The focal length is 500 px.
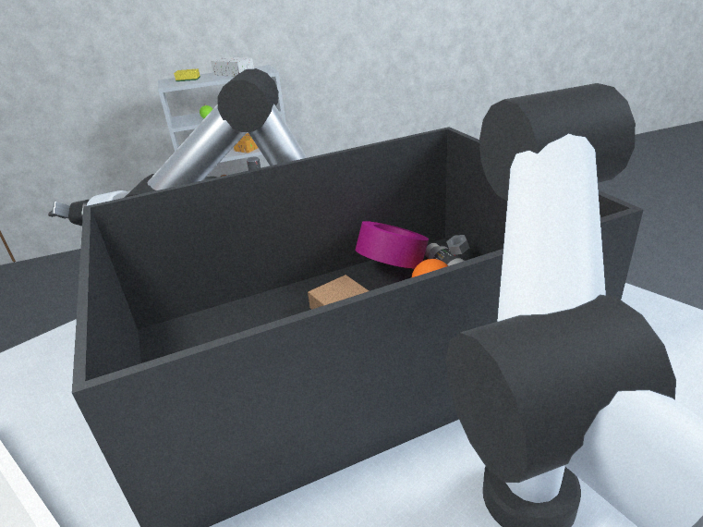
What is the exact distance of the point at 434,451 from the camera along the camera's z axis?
57.7 centimetres

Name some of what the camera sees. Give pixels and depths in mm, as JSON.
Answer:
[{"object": "nut", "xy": [457, 244], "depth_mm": 843}]

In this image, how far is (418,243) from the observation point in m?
0.810

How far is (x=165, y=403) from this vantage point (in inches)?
16.89

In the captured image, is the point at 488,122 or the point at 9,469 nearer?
the point at 488,122

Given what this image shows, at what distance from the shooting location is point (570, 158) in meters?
0.305

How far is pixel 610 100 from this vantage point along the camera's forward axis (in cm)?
33.3

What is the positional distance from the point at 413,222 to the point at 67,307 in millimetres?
2169

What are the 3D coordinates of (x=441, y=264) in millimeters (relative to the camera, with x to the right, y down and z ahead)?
(141, 2, 792)

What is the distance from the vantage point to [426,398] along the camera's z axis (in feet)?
1.868

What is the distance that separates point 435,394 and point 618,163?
0.328 metres

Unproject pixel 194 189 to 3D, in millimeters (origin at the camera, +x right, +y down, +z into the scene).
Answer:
(-233, -109, 752)

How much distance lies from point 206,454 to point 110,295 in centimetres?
28.2

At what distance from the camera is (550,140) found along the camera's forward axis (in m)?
0.317

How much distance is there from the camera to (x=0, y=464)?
1.512ft

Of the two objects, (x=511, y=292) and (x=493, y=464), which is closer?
(x=493, y=464)

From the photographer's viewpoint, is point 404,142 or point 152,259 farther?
point 404,142

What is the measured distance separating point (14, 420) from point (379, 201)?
63.1cm
